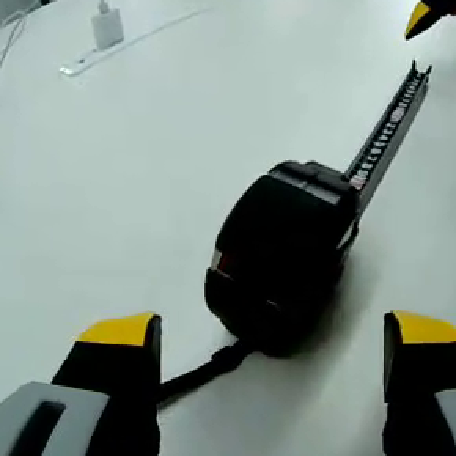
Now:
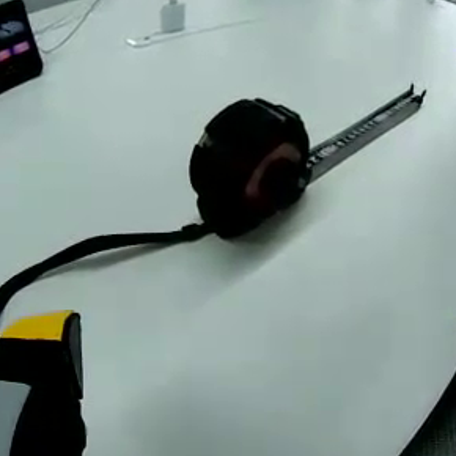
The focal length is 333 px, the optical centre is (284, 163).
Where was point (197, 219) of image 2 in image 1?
[227, 338]
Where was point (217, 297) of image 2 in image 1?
[293, 433]
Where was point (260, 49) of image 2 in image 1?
[219, 45]
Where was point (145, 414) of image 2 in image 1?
out of view
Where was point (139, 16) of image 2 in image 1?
[68, 35]
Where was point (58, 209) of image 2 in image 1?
[40, 353]
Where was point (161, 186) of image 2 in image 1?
[157, 291]
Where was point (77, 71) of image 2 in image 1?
[9, 126]
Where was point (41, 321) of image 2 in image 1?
on the gripper
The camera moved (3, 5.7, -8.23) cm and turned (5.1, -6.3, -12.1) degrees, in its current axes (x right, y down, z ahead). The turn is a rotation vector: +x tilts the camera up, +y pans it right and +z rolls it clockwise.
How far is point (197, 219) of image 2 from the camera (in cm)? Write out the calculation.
Match in image 1: (227, 338)
Lens distortion: too large to triangulate
Estimated depth ≈ 24.0 cm
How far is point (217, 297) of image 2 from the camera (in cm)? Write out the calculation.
Match in image 1: (293, 433)
Lens distortion: too large to triangulate
Estimated depth ≈ 19.2 cm
